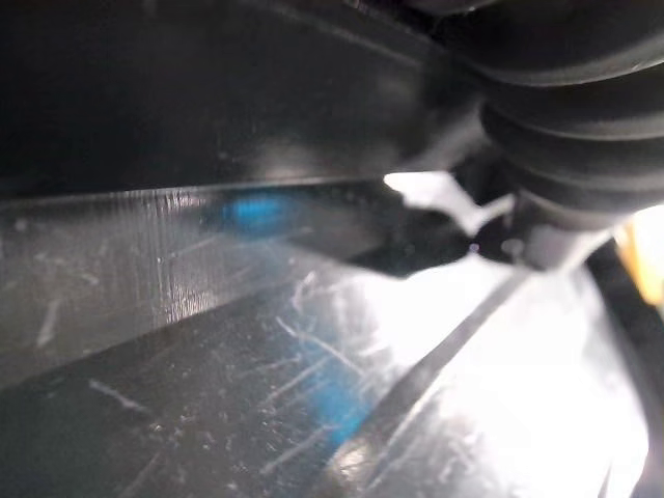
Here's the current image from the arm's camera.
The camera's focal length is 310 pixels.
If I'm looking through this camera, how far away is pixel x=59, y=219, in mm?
Close to 86 mm.
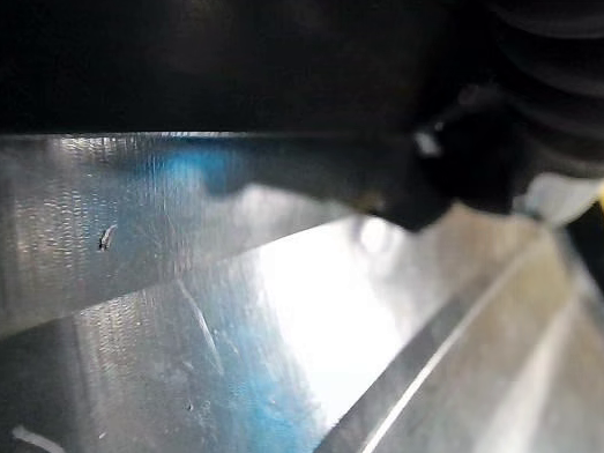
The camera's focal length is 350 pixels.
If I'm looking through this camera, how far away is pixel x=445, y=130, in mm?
Close to 107 mm.
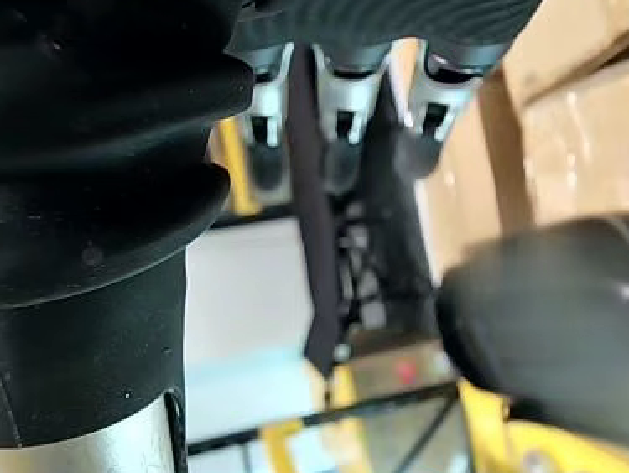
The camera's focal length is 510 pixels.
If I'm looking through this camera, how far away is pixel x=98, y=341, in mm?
Close to 65 mm.
